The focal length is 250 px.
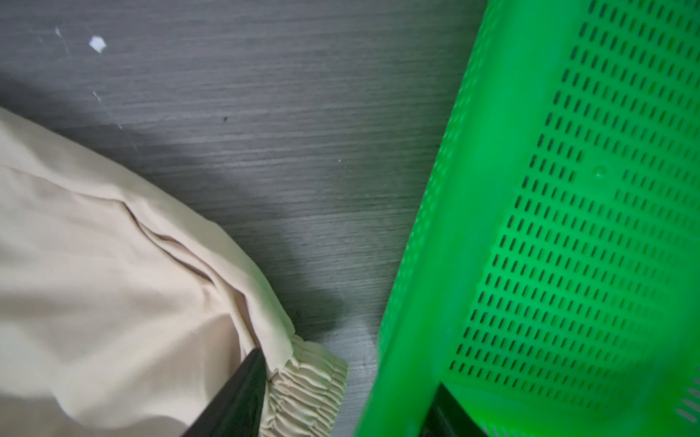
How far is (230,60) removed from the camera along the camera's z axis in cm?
13.3

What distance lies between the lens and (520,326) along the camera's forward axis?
0.526 feet

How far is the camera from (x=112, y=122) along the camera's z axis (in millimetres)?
132

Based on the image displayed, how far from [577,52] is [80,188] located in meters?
0.265

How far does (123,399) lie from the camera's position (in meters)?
0.140

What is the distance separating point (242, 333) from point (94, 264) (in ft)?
0.298

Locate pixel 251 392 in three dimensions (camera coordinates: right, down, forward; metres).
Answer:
(-0.026, 0.049, 0.076)

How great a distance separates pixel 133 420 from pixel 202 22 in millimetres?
211

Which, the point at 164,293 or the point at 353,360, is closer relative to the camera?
the point at 164,293

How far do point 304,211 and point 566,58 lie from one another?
6.36 inches

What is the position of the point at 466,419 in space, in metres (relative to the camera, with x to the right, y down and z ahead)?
(0.034, 0.048, 0.063)

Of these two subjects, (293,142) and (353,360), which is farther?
(353,360)

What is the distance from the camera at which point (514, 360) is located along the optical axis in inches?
6.44

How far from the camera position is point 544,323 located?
0.157 metres

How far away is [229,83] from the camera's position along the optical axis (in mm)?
134

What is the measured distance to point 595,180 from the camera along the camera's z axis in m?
0.143

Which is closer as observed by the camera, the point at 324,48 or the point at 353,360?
the point at 324,48

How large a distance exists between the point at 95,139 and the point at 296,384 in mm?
162

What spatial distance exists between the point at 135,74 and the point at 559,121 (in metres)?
0.235

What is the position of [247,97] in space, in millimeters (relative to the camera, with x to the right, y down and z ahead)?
(-48, -64, 136)

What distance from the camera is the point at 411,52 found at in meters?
0.137
